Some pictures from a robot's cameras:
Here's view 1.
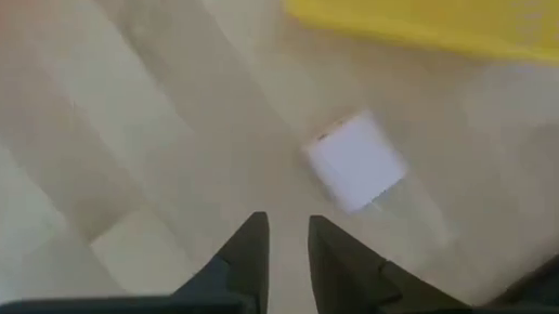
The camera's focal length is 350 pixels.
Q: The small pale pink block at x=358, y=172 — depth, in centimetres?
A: Roughly 19.6 centimetres.
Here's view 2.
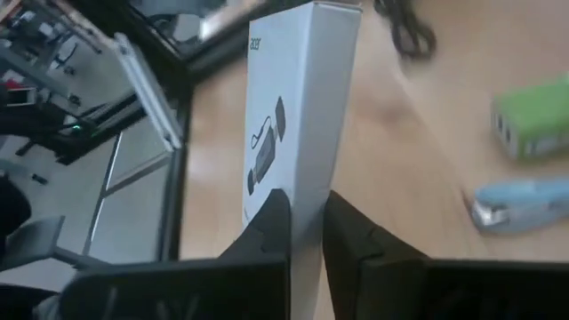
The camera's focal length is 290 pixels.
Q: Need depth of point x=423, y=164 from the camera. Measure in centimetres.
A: Maybe 19.0 centimetres.
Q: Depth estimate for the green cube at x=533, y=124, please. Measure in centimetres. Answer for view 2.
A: 14.2 centimetres, roughly.
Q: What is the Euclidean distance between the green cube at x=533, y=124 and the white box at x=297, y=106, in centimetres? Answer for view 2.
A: approx 13.3 centimetres
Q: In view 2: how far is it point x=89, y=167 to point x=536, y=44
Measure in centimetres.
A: Approximately 269.5 centimetres.
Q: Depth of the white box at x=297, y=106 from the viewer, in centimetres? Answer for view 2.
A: Looks like 8.3 centimetres.
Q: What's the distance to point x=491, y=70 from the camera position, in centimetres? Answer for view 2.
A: About 20.0 centimetres.
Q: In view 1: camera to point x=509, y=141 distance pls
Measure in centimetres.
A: Approximately 22.9 centimetres.
